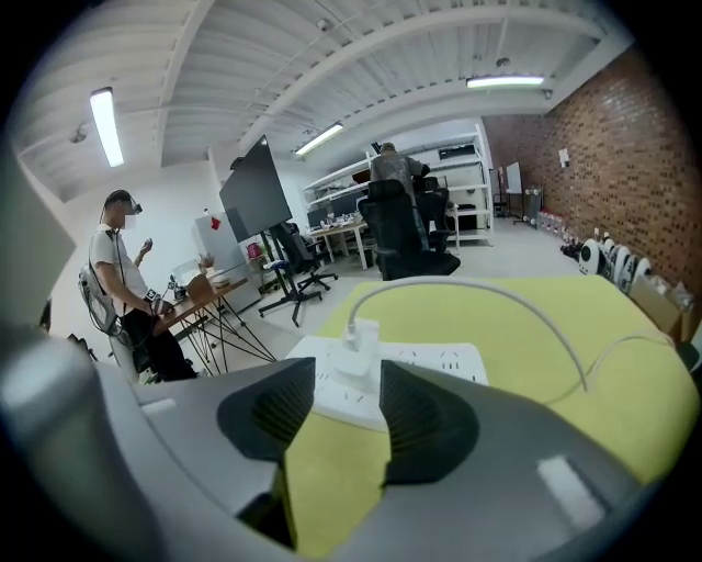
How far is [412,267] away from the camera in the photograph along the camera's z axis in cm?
113.7

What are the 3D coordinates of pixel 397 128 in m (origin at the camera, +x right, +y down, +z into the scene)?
(0.976, -3.029, 2.594)

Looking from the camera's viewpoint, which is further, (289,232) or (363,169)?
(363,169)

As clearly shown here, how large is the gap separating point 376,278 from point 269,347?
1.544 m

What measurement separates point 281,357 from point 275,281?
6.794ft

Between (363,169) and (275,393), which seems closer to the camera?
(275,393)

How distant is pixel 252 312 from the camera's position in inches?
86.48

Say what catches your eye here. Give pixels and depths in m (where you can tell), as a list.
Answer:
- flat white power strip (439, 360): 0.138 m
- small white charger block (359, 349)

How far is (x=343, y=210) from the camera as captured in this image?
3.100 meters

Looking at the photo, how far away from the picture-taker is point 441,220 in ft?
5.812

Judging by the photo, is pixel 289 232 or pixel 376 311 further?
pixel 289 232

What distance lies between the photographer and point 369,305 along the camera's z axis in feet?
1.062

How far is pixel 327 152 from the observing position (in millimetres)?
3399

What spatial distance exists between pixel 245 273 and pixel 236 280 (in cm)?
161.5

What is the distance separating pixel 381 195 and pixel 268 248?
1.376 meters

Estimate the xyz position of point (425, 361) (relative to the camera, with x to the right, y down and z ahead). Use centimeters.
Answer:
(7.3, 8.1, 14.3)

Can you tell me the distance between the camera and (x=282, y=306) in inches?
84.39

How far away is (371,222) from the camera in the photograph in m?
1.298
